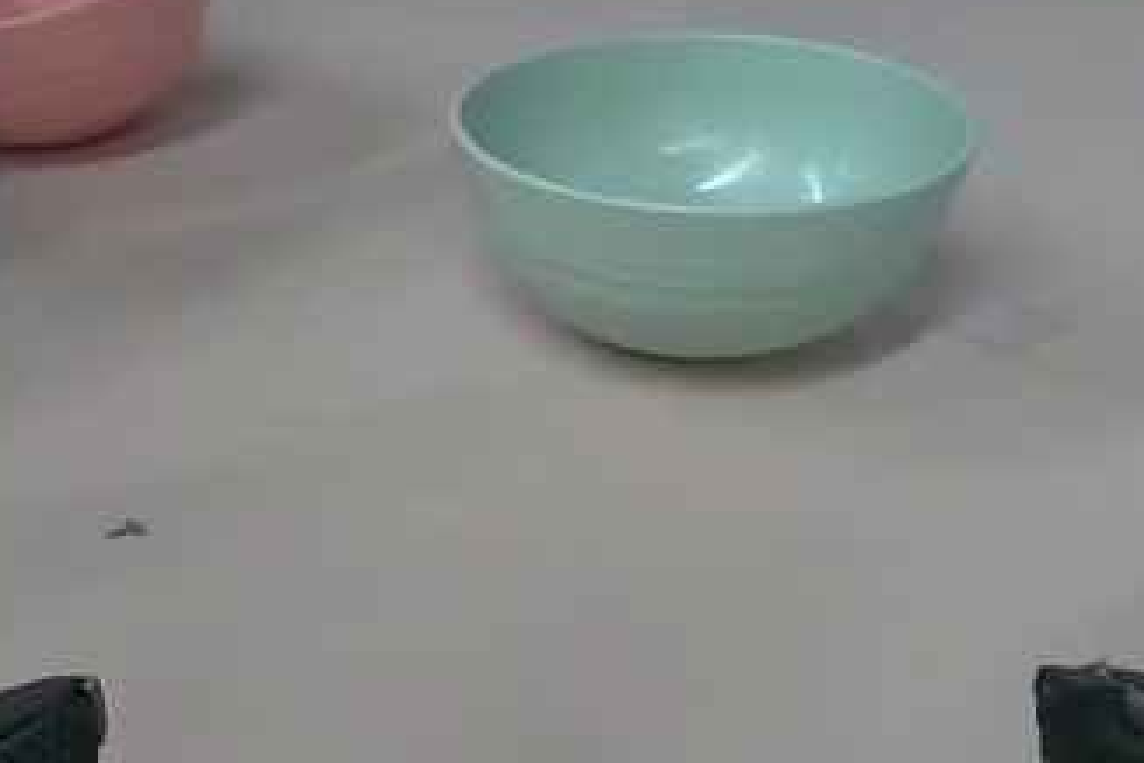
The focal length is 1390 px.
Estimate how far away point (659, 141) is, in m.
0.387
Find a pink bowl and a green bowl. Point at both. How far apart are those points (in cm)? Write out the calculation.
Pink bowl: at (85, 40), depth: about 43.1 cm
Green bowl: at (666, 148), depth: about 38.8 cm
Offset in the image plane: about 18.1 cm
Depth offset = 43.1 - 38.8 = 4.3 cm
Straight-line distance = sqrt(offset in the image plane^2 + depth offset^2) = sqrt(18.1^2 + 4.3^2) = 18.6 cm
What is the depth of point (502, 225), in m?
0.327
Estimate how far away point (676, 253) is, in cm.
30.0
